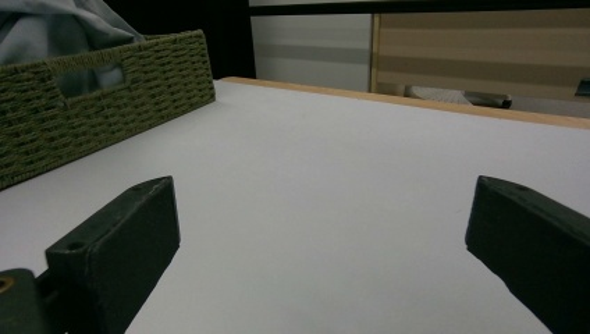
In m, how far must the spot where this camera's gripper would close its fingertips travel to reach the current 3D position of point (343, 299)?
0.110

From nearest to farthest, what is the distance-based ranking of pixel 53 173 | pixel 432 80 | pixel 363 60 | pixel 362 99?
1. pixel 53 173
2. pixel 362 99
3. pixel 432 80
4. pixel 363 60

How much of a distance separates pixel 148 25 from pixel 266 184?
149.4cm

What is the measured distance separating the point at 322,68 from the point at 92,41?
141.5 centimetres

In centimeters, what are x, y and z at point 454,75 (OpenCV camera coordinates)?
(72.0, -40.9, 135.5)

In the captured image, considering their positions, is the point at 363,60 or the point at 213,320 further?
the point at 363,60

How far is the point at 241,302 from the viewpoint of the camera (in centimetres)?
19.3

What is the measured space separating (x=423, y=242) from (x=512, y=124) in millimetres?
259

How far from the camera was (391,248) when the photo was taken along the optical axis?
222 mm

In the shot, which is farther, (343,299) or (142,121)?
(142,121)

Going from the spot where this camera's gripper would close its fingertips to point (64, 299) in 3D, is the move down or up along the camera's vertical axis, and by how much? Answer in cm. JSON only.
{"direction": "down", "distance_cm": 2.0}

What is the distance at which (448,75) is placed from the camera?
136.8cm

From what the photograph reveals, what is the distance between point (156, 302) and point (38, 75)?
1.015 feet

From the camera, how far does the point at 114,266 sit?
6.4 centimetres

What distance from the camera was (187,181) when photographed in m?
0.321

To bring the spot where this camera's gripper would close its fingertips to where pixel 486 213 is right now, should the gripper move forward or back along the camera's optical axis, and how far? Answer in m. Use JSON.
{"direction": "back", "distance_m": 0.027}

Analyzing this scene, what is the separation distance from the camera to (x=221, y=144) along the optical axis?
39.5cm

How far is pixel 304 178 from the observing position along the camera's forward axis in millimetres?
310

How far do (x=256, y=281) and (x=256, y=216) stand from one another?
0.070 meters

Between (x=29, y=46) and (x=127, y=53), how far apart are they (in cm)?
10.0

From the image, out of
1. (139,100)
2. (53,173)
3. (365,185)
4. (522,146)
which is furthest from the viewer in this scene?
(139,100)

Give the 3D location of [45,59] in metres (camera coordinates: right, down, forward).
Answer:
(-0.295, -0.127, 0.355)

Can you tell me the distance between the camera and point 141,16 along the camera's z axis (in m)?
1.413

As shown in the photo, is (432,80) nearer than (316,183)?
No

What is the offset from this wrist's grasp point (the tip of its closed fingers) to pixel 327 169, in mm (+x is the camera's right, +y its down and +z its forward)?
(26, -4, 209)

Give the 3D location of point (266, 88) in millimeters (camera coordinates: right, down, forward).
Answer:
(-55, -153, 590)

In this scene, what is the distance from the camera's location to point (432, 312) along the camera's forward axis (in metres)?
0.177
